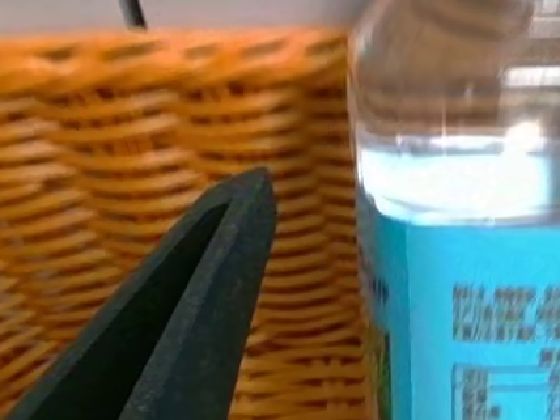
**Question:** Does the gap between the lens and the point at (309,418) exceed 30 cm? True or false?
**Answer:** false

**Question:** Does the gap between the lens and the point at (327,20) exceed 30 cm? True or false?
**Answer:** false

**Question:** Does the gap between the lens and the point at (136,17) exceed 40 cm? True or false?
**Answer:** false

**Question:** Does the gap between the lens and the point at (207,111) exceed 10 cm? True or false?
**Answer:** true

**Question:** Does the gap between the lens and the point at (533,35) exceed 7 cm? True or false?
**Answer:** true

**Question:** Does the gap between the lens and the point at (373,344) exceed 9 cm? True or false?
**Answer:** true

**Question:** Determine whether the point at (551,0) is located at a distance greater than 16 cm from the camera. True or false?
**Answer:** false

